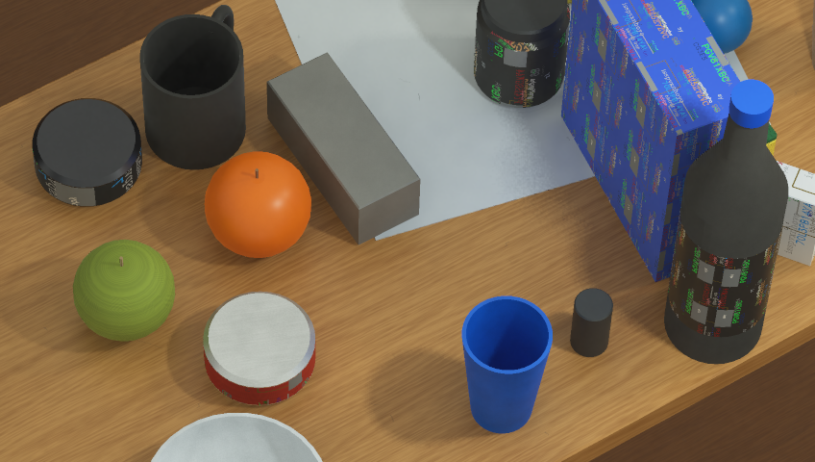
[request] Please tell me whether the can at column 259, row 347 or pixel column 92, row 49 is farther from the camera.
[reply] pixel column 92, row 49
[request] What distance separates the cylinder at column 591, row 322 from the camera?
[reply] 2.68 m
[request] What distance is the mug at column 194, row 89 from the camera at?
[reply] 2.85 m
[request] From the viewpoint of this shot, is the ball at column 727, row 21 under 2 m away? (Y/N)
[reply] N
[request] Depth of pixel column 705, row 210 from the viewer?
[reply] 2.57 m
[request] Distance of pixel column 767, row 254 from the lens?
[reply] 2.61 m
[request] what's the real distance the cylinder at column 591, row 322 to pixel column 210, row 201
[reply] 0.31 m
